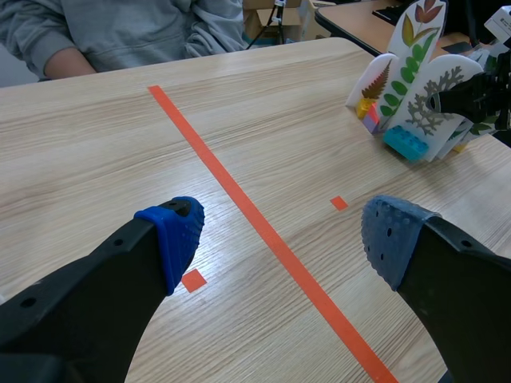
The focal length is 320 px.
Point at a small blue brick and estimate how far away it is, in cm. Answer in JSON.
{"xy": [398, 139], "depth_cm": 49.8}
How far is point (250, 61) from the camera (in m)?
0.63
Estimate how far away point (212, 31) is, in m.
0.72
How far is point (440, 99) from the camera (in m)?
0.42
